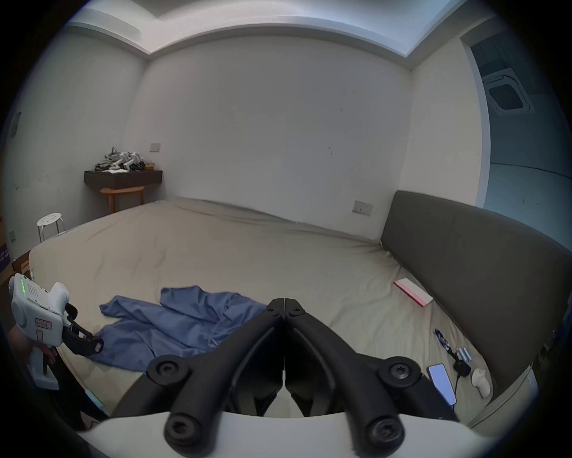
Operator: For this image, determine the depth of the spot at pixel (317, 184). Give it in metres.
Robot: 1.338 m
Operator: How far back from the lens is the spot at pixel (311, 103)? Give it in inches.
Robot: 44.9 in
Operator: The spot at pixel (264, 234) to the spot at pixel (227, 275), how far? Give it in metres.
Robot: 0.466 m
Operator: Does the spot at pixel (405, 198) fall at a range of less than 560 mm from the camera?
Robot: no
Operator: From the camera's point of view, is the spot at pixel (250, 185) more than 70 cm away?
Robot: yes
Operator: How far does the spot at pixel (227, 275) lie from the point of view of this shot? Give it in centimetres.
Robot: 56.8 cm
